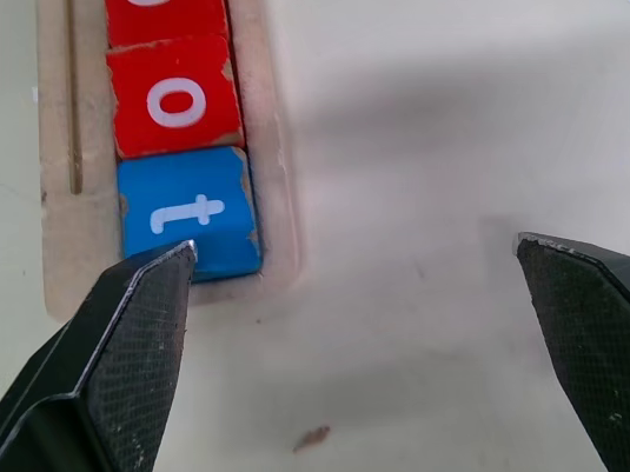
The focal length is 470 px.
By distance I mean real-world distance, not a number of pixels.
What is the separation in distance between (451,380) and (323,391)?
0.03 m

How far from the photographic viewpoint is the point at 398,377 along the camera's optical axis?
11.0 cm

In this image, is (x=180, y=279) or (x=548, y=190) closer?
(x=180, y=279)

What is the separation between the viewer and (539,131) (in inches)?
4.97

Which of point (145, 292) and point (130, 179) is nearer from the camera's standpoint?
point (145, 292)

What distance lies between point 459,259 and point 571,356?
1.54 inches

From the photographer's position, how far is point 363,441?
0.11 metres

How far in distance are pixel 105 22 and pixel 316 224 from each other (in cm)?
7.9

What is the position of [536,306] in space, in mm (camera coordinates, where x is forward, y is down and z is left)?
(94, 14, -45)

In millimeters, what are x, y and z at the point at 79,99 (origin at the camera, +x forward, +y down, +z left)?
(118, -35, 61)

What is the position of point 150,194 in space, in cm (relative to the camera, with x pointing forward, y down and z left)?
(10.8, -1.0, 3.8)

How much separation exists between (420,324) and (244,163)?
5.8 cm

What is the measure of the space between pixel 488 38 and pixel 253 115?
2.83 inches

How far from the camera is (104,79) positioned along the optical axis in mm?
119

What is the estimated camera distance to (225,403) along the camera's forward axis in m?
0.10

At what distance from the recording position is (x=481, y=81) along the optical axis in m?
0.13

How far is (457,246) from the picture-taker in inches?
4.65

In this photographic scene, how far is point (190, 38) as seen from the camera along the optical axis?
118 millimetres

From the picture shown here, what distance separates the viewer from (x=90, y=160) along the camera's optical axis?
4.50 inches

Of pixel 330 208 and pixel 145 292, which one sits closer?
pixel 145 292
